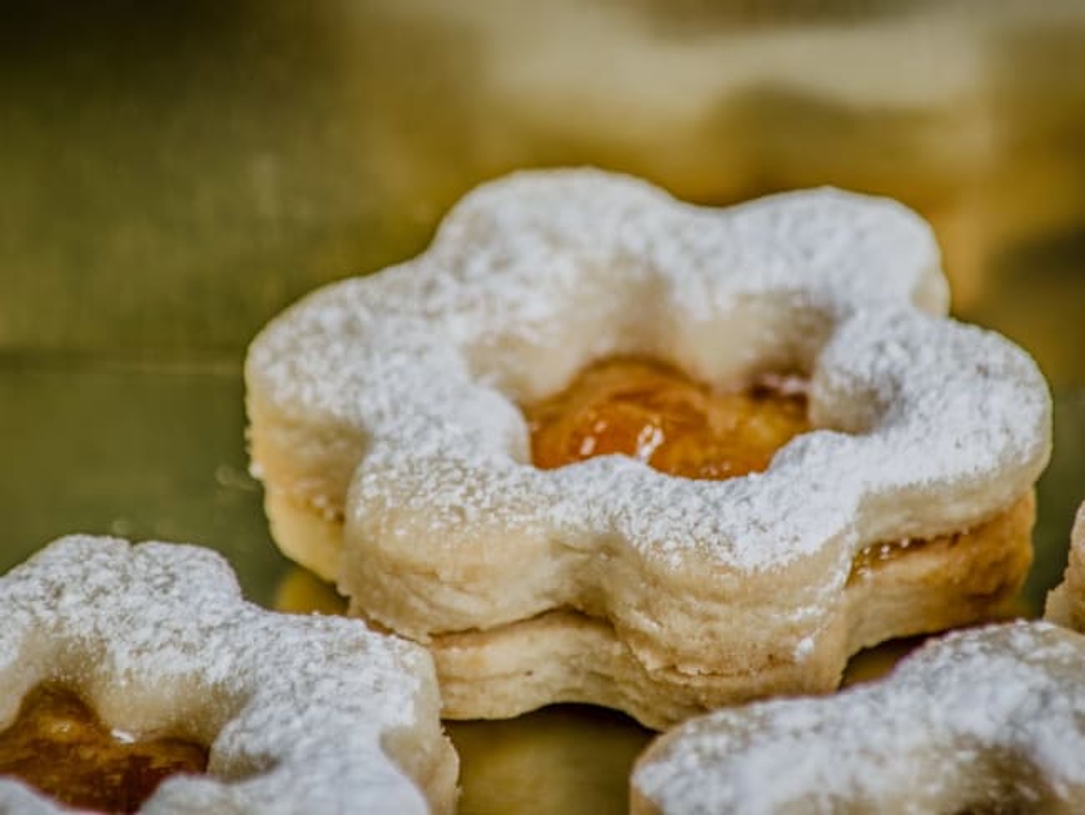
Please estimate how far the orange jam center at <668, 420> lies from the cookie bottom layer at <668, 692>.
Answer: approx. 23 millimeters
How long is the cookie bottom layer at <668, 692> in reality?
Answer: approx. 42 millimeters
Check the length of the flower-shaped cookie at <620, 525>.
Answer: approx. 47 millimeters
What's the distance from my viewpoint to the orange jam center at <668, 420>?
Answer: approx. 182 millimeters
